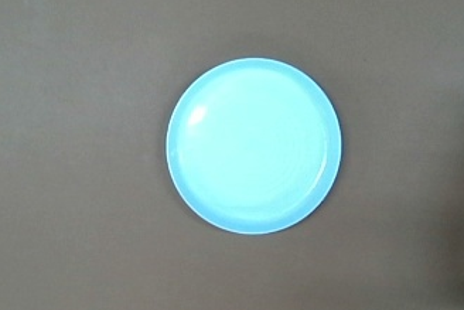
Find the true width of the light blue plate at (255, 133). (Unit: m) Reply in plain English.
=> The breadth of the light blue plate at (255, 133) is about 0.18 m.
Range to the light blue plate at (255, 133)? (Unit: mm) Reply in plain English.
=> The range from the camera to the light blue plate at (255, 133) is 591 mm.
